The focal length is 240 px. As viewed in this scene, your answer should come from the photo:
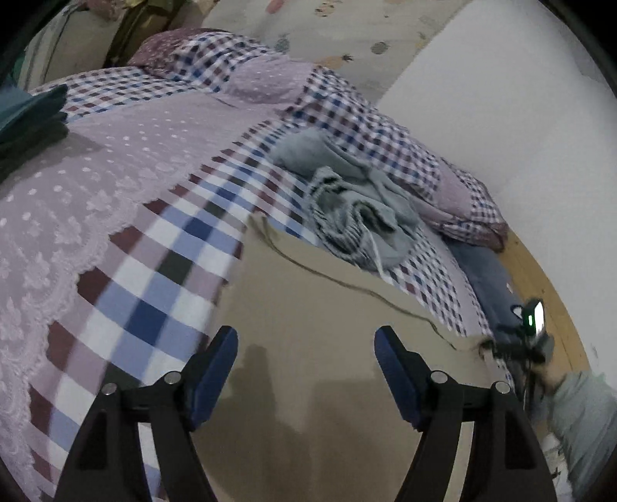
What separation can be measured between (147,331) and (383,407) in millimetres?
195

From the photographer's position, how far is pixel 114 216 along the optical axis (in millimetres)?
143

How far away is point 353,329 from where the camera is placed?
0.22 meters

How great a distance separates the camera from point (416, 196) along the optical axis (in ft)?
2.68

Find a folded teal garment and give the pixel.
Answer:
(27,112)

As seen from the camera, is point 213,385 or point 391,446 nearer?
point 213,385

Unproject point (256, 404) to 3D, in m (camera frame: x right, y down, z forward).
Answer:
(-0.029, 0.084, 0.129)

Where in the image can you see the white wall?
[501, 116]

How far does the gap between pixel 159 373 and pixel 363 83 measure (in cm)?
133.1

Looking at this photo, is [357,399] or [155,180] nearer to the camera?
[357,399]

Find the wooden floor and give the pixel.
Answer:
[540, 270]

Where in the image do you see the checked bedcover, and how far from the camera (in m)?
[154, 290], 0.139 m

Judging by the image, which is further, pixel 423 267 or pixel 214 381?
pixel 423 267

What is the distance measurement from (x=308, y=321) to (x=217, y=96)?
671 millimetres

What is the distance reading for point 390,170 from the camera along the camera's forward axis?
75.2cm

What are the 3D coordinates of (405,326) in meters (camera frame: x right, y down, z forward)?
(0.128, 0.073, 0.274)

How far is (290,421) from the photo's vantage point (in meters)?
0.13

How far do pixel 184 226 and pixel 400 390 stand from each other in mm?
193

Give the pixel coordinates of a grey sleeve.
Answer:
[582,417]

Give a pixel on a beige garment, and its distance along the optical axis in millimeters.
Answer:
(328,371), 173 millimeters

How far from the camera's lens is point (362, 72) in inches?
33.95

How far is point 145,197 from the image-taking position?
176 millimetres

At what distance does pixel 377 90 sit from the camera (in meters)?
0.93
